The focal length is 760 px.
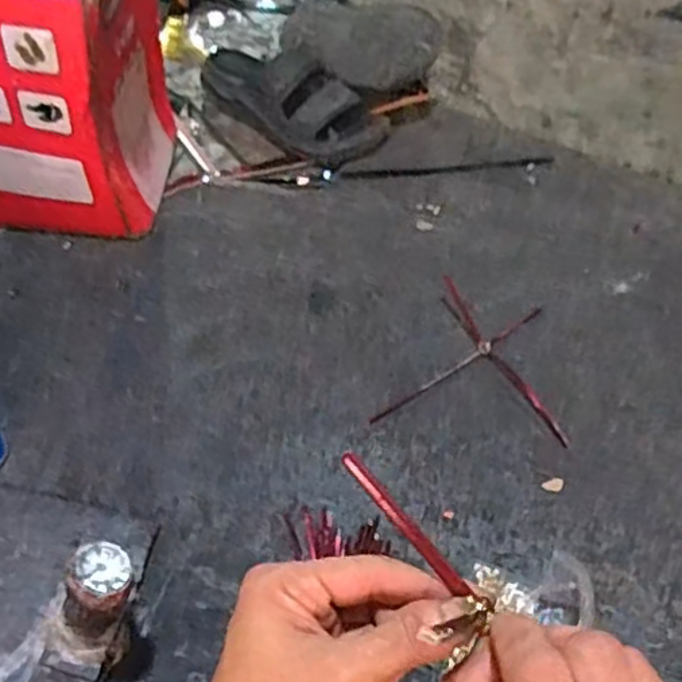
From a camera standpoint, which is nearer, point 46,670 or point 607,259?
point 46,670

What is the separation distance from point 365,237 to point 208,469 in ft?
1.162

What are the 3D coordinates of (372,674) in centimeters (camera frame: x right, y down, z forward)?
(1.2, 12.1, 25.8)

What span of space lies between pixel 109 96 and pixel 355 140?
0.344 m

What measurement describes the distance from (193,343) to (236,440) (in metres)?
0.131

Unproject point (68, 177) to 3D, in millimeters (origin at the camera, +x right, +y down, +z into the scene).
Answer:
(-298, -165, 873)

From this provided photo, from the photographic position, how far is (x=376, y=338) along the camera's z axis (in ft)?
2.992

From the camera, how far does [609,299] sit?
0.951 m

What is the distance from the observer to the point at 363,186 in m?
1.049

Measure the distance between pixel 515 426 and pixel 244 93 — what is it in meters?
0.588

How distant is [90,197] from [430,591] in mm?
727

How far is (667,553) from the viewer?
769 mm

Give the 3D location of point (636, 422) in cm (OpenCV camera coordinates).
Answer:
(32.1, 9.8, 85.3)

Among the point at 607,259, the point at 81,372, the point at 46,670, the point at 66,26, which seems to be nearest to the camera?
the point at 46,670

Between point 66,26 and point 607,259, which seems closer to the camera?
point 66,26

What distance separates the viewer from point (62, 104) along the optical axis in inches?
32.37

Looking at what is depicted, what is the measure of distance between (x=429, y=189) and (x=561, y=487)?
438 mm

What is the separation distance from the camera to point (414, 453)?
83.1 centimetres

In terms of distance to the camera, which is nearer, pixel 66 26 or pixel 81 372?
pixel 66 26

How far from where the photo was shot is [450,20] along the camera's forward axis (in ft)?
4.289

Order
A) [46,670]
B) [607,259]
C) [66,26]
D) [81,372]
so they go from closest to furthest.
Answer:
[46,670] → [66,26] → [81,372] → [607,259]

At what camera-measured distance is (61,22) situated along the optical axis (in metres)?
0.770

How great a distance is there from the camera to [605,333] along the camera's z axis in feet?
3.018
